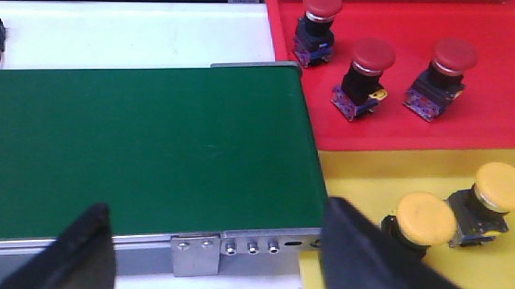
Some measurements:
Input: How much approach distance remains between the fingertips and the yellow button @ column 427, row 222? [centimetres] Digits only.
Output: 15.7
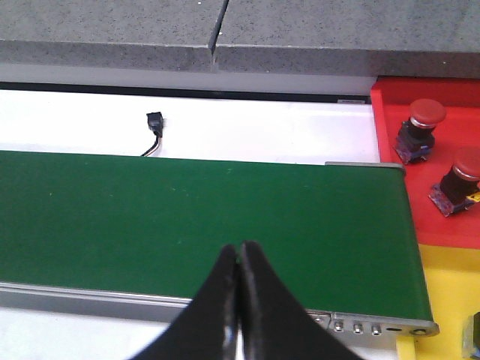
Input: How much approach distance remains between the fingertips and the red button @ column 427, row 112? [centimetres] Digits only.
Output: 30.7
